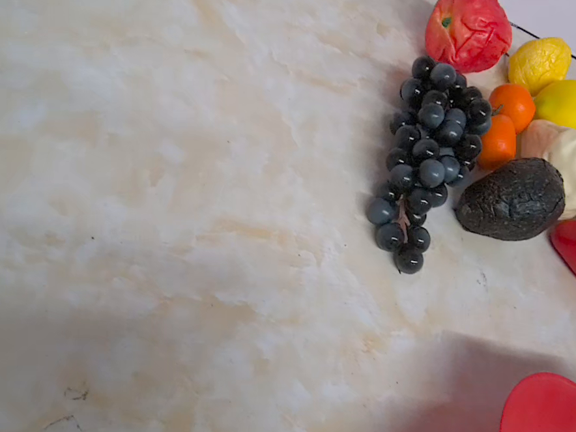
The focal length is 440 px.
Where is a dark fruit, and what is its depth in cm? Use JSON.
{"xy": [509, 208], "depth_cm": 32.0}
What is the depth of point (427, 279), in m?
0.312
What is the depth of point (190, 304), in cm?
23.7
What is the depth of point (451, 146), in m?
0.322
